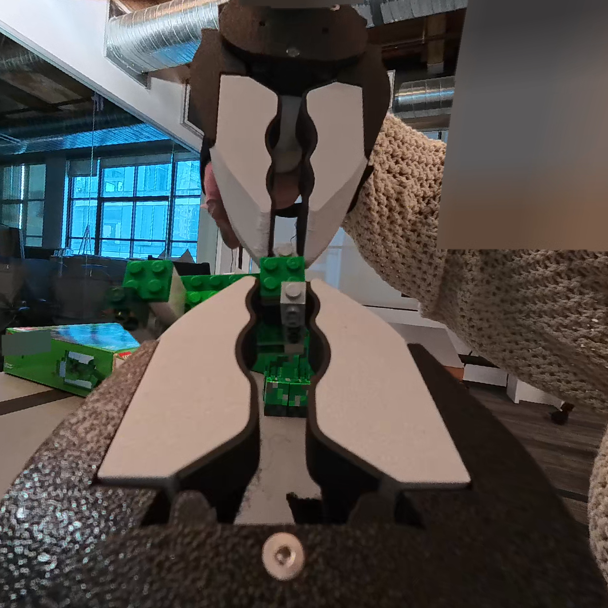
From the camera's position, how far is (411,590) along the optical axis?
0.05 m

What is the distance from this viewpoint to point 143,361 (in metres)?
0.09

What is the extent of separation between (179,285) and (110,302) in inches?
1.10

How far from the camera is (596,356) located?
0.28 meters

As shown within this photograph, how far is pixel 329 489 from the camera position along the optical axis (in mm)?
75

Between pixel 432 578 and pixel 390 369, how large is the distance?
45 millimetres

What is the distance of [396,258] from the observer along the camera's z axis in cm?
31.7

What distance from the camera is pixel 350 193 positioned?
5.89 inches

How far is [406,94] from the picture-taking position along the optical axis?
3409mm

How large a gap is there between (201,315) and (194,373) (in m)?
0.02

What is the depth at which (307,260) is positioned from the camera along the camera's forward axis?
14.0 cm

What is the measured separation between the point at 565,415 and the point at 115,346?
3534 millimetres

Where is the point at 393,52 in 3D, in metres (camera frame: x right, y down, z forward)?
(0.830, -2.409, 3.512)

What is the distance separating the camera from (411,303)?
4.25 metres

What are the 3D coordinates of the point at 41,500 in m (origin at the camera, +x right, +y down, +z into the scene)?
(-0.044, 0.033, 0.056)

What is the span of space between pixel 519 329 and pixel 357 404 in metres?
0.29

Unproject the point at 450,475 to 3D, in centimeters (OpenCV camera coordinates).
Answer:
(2.6, 3.1, 6.6)
